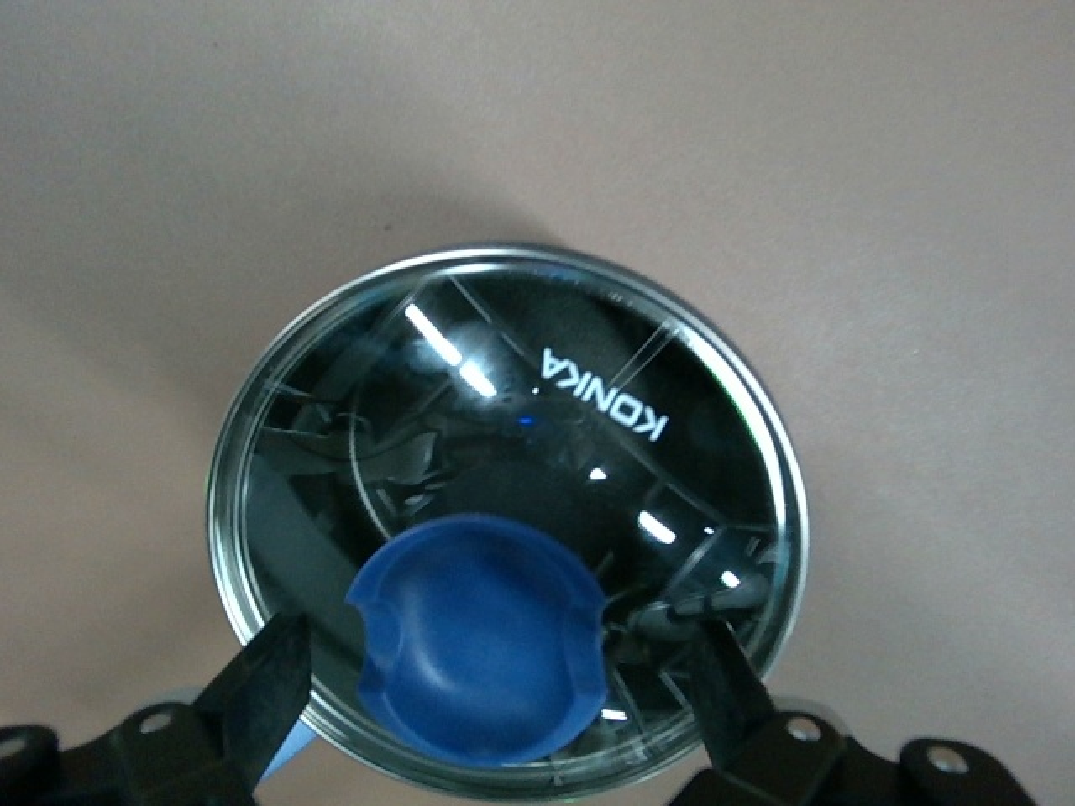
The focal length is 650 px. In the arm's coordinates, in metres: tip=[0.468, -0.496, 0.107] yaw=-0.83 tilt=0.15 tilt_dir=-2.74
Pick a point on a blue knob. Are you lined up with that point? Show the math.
Blue knob: at (479, 638)
Where the gripper would land: (501, 656)
Gap right in the image ≈ -0.003 m
Gap up in the image ≈ 0.013 m
Image right, in the arm's axes = (cos(yaw), sin(yaw)) = (cos(-0.83), sin(-0.83)) = (0.675, -0.738)
Image up, in the arm's axes = (-sin(yaw), cos(yaw)) = (0.738, 0.675)
Move = gap right * image right + gap up * image up = -0.003 * (0.675, -0.738) + 0.013 * (0.738, 0.675) = (0.008, 0.011) m
Target = tip + move = (0.468, -0.496) + (0.008, 0.011) = (0.476, -0.485) m
Length of the move = sqrt(0.008^2 + 0.011^2) = 0.014 m
Lined up (within 0.02 m)? 0.014 < 0.02, so yes
